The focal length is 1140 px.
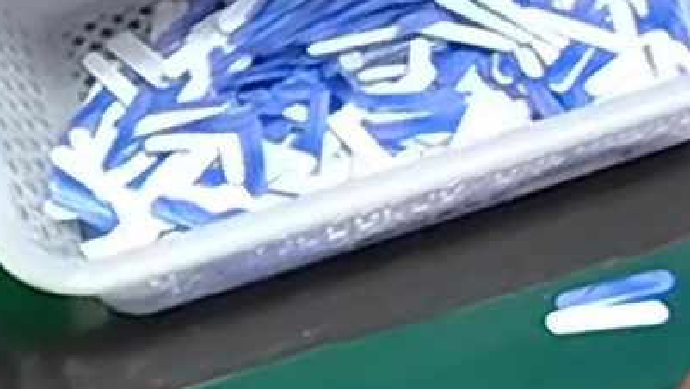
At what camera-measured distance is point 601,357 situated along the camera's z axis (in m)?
0.485

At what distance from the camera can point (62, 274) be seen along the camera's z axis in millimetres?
442

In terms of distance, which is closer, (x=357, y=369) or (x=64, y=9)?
(x=357, y=369)

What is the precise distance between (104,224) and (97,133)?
8.0 centimetres

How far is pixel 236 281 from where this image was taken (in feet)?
1.669

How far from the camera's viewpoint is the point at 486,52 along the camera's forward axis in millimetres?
541

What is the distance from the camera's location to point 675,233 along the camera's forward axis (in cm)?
51.8

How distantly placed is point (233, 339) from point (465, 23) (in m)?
0.187

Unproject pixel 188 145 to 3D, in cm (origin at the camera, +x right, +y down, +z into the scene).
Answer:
(-7.5, -2.3, 55.3)

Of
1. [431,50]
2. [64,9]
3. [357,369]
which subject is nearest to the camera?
[357,369]

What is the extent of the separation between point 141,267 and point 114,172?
121 millimetres

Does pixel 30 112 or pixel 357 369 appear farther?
pixel 30 112

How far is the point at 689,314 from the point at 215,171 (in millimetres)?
224

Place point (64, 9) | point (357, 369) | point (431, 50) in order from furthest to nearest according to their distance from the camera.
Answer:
1. point (64, 9)
2. point (431, 50)
3. point (357, 369)

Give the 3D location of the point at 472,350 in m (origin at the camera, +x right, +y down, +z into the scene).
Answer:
(0.054, 0.067, 0.483)

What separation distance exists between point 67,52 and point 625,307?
0.321 meters

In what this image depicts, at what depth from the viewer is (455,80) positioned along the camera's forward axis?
0.540 meters

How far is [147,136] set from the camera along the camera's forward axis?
565 mm

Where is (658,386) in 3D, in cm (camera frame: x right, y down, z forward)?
(13.2, 8.1, 47.6)

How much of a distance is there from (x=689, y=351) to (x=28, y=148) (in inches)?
11.97

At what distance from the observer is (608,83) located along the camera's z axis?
53.4 centimetres

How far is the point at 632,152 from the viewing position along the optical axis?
52.2 centimetres

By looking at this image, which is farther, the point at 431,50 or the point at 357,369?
the point at 431,50
